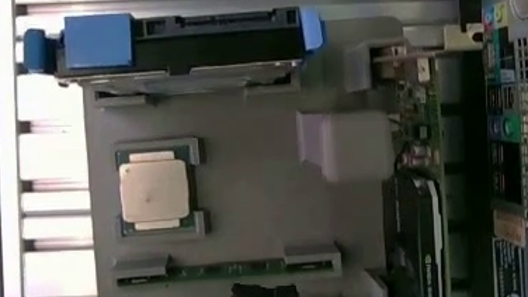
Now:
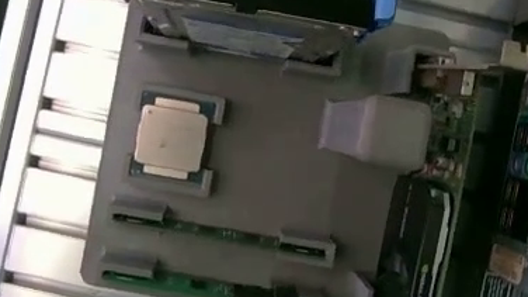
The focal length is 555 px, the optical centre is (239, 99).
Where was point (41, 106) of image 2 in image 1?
[21, 190]
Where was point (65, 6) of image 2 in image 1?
[19, 86]
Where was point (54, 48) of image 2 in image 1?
[19, 131]
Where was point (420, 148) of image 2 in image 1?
[387, 156]
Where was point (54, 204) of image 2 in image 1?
[59, 282]
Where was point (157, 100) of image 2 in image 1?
[132, 157]
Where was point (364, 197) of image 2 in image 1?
[357, 197]
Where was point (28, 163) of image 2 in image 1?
[24, 249]
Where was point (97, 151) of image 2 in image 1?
[87, 220]
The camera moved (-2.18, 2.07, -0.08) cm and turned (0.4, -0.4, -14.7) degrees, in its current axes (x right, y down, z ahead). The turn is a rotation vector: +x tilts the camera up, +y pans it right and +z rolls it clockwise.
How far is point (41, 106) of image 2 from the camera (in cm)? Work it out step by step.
Same point in image 1: (21, 190)
Lens distortion: small
Corrected for the turn = (21, 190) rotated by (-0.4, 0.4, 14.7) degrees = (9, 136)
Parallax in x = 9 - 41 = -32 px
Pixels from centre = 9 - 239 = -230 px
Depth = (focal length * move right - pixels from centre * move ahead) / parallax = (555 * (-2.18) - (-230) * (-0.08)) / (-32) = (-1209.9 - 18.4) / (-32) = -1228.3 / (-32) = 38.4 cm
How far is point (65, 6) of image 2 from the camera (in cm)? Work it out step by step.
Same point in image 1: (19, 86)
Lens distortion: small
Corrected for the turn = (19, 86) rotated by (-0.4, 0.4, 14.7) degrees = (33, 35)
Parallax in x = 33 - 65 = -32 px
Pixels from centre = 33 - 239 = -206 px
Depth = (focal length * move right - pixels from centre * move ahead) / parallax = (555 * (-2.18) - (-206) * (-0.08)) / (-32) = (-1209.9 - 16.48) / (-32) = -1226.38 / (-32) = 38.3 cm
